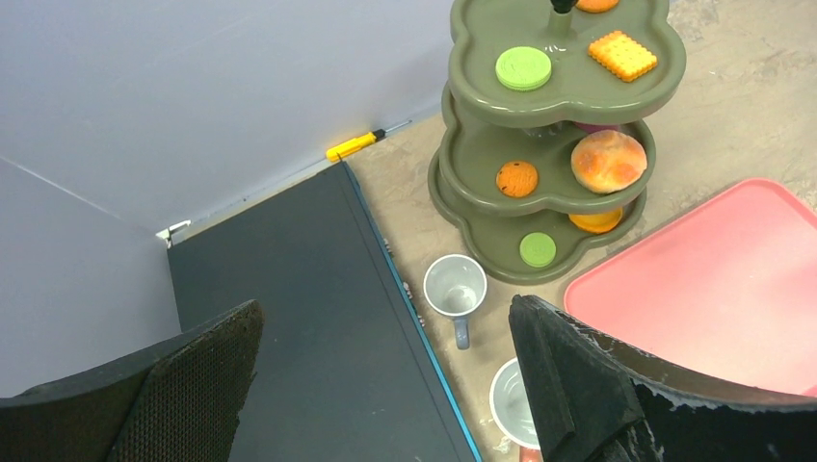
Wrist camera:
### If the robot must leave behind whichever item appears nearer the bottom of the photo, which of the green round near (x=537, y=247) or the yellow-handled screwdriver near (x=347, y=148) does it take?
the yellow-handled screwdriver

### From the camera's viewpoint, would 'go left of the yellow-handled screwdriver near (x=347, y=148)' be a good hint for finding the green round near (x=537, y=247)?
no

### Which edge should a side-to-side scan start from, right or left, if the orange cookie near (x=517, y=177) is meant to come ahead of the yellow-handled screwdriver near (x=347, y=148)?
right

### If paint floods the photo upward from the bottom, does the green round near (x=537, y=247) stay clear of it longer than the bun near (x=608, y=158)?
no

### Suppose a sound pulse were emitted from the camera. Which would it hit later, the yellow-handled screwdriver near (x=347, y=148) or the bun near (x=608, y=158)?
the yellow-handled screwdriver

### With the gripper at the image centre, which of its sides is less likely to bump the green round near (x=537, y=247), right or left?
left

